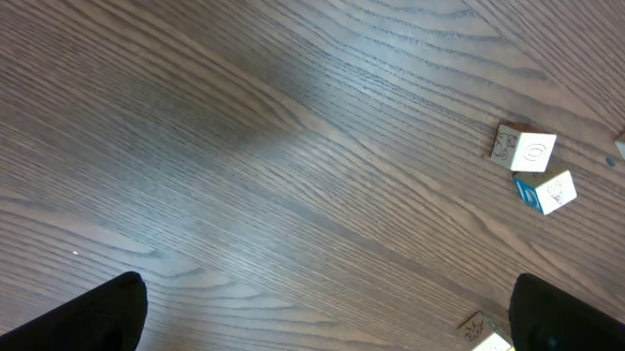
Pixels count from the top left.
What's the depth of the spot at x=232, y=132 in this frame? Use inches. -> about 10.2in
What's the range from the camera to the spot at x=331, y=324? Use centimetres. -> about 34.0cm
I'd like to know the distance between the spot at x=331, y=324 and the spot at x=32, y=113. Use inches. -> about 11.7in
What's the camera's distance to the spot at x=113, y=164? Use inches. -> about 10.2in
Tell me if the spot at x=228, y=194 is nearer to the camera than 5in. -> no
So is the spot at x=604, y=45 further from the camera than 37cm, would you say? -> no
